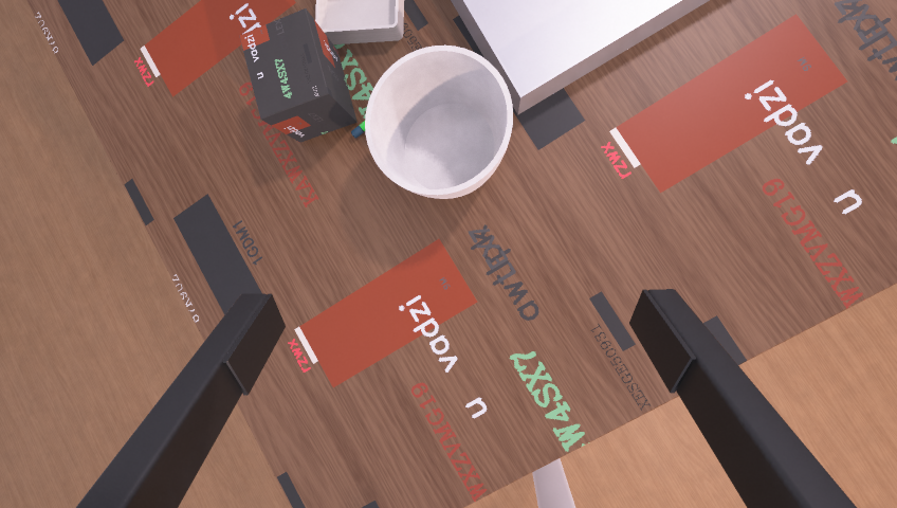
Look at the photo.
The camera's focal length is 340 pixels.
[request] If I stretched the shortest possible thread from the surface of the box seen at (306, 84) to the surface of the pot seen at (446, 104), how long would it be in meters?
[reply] 0.045
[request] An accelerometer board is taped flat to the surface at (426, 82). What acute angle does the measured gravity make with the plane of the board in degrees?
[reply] 9
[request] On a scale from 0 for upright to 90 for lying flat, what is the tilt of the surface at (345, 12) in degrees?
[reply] 90
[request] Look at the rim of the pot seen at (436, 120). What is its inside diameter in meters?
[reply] 0.114
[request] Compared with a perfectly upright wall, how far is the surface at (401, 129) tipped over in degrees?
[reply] 12
